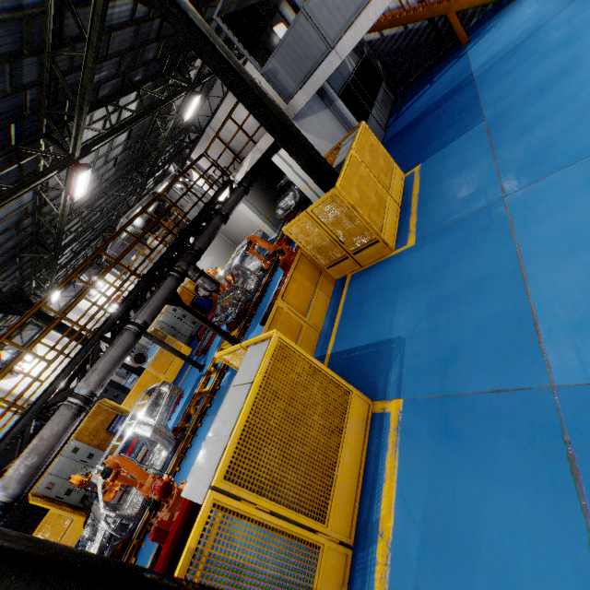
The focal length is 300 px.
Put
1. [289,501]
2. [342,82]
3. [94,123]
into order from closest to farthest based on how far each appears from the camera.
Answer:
[289,501] → [94,123] → [342,82]

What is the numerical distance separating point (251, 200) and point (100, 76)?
369 inches

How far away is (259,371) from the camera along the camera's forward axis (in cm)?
382

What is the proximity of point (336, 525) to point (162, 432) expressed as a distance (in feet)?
21.9

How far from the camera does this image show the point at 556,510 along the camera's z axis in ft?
9.02

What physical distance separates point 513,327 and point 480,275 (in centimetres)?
126

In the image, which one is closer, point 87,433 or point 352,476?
point 352,476

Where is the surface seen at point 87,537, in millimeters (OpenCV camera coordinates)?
(-5649, 6600, 8016)

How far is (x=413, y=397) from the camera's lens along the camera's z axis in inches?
179

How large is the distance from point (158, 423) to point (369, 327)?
6848 millimetres

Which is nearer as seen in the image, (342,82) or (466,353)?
(466,353)

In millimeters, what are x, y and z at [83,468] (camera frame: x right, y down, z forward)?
(-6651, 5463, 9273)

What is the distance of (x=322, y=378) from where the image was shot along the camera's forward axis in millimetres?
4527

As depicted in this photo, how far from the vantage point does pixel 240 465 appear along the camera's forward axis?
11.3 feet

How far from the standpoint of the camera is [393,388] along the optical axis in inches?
194

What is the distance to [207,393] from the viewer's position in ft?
33.6

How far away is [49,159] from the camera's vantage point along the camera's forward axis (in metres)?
10.6

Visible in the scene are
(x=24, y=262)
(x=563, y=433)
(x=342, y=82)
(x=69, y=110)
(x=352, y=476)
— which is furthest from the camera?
(x=24, y=262)

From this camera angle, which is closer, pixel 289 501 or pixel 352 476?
pixel 289 501

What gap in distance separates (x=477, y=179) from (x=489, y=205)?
123 centimetres

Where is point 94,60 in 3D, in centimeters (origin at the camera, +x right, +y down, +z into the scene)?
(-475, -556, 699)

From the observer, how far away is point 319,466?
3.97m

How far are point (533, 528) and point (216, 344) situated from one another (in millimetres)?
12542
